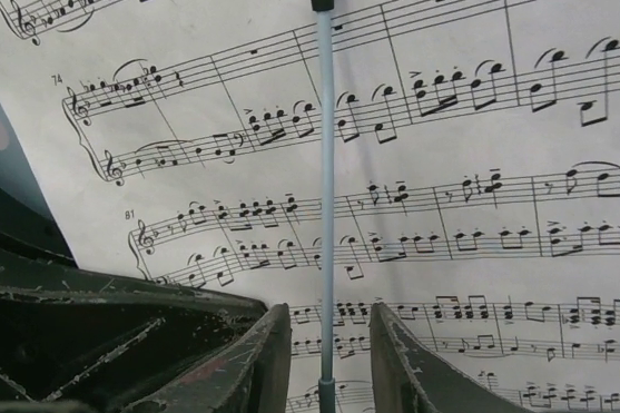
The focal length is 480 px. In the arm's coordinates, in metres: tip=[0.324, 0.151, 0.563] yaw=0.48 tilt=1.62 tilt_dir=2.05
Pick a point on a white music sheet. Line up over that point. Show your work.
White music sheet: pixel (577, 109)
Where the gripper would land: (341, 357)
Offset right in the image ≈ 0.061 m
Offset up in the image ≈ 0.002 m
Image right, in the arm's axes = (cos(yaw), sin(yaw)) = (cos(0.48), sin(0.48)) = (0.887, 0.462)
Image up, in the arm's axes = (-sin(yaw), cos(yaw)) = (-0.462, 0.887)
Move = offset right × image right + offset up × image up = 0.061 × (0.887, 0.462) + 0.002 × (-0.462, 0.887) = (0.053, 0.030) m
Target = tip + move = (0.324, 0.151) + (0.053, 0.030) = (0.377, 0.181) m
Length of the move = √(0.053² + 0.030²) = 0.061 m
Already lined up (within 0.02 m)? 0.061 ≥ 0.02, so no
